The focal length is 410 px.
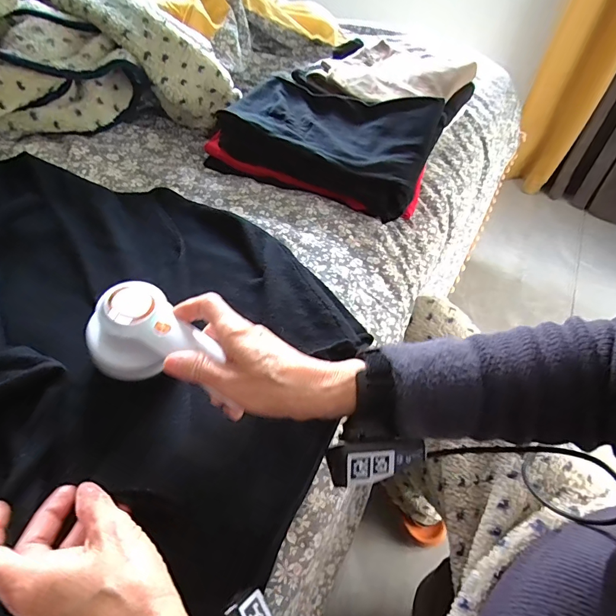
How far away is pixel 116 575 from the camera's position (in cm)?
22.2

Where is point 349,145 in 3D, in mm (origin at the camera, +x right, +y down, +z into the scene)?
(58, -228, 577)

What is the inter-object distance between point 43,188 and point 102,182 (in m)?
0.083

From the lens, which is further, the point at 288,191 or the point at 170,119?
the point at 170,119

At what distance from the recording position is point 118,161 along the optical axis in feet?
2.000

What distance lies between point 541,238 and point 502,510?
120.0cm

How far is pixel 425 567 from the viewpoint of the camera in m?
0.743

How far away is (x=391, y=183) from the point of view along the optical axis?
53.3cm

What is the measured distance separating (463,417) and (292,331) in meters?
0.178

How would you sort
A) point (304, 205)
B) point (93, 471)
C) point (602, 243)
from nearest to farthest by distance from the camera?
1. point (93, 471)
2. point (304, 205)
3. point (602, 243)

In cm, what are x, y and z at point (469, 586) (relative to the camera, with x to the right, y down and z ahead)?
(15.6, 26.9, 40.1)

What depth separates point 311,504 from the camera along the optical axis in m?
0.356

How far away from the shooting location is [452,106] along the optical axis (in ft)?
2.282

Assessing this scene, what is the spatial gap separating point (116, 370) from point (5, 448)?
3.68 inches

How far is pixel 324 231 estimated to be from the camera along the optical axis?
1.762ft

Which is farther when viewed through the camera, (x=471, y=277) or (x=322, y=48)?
(x=471, y=277)

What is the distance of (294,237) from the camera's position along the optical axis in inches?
20.25

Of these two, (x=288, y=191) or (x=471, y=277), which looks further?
(x=471, y=277)

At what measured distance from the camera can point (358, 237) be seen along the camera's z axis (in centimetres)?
53.9

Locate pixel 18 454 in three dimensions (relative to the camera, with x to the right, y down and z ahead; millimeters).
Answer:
(-217, 109, 306)

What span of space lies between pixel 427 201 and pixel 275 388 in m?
0.448

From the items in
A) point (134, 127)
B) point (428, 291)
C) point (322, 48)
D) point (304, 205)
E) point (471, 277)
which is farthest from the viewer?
point (471, 277)

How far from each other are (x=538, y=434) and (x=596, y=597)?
0.124 meters
